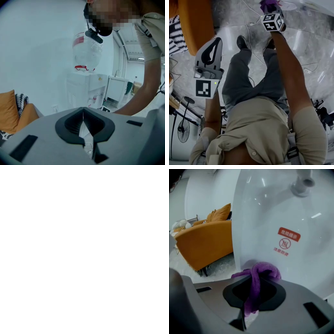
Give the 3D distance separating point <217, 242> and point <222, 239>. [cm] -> roughly 5.3 cm
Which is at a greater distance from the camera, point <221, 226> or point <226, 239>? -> point <226, 239>
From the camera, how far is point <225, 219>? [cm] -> About 49.1 cm.
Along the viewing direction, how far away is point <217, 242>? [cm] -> Roughly 44.0 cm from the viewpoint.
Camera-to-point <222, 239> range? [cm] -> Estimated at 46.7 cm.
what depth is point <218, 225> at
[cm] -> 37.7 cm.
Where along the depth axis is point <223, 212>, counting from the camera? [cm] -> Its depth is about 42.6 cm.
